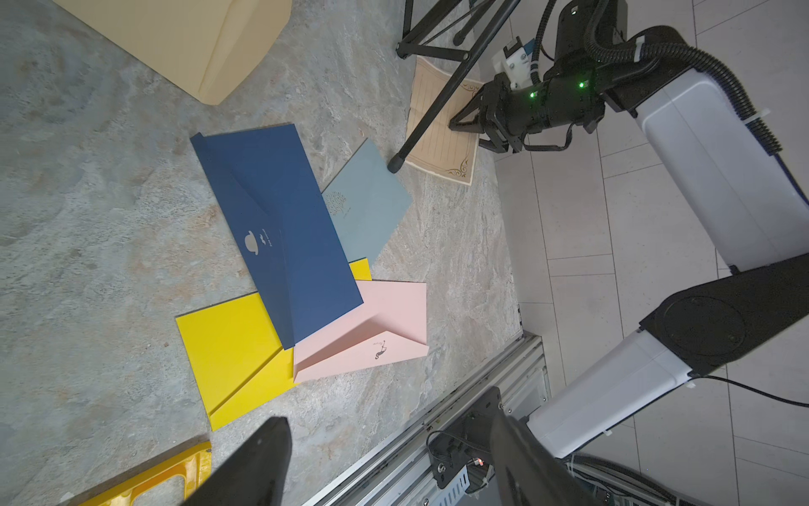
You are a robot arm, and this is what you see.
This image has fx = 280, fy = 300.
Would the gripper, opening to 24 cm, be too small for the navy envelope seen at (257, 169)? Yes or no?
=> No.
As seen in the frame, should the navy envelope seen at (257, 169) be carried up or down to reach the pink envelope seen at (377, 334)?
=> Down.
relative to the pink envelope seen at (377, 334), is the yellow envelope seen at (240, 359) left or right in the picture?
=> Left.
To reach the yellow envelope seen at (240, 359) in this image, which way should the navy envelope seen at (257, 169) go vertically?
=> Down.
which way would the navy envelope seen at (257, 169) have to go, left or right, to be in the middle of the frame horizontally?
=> Right.
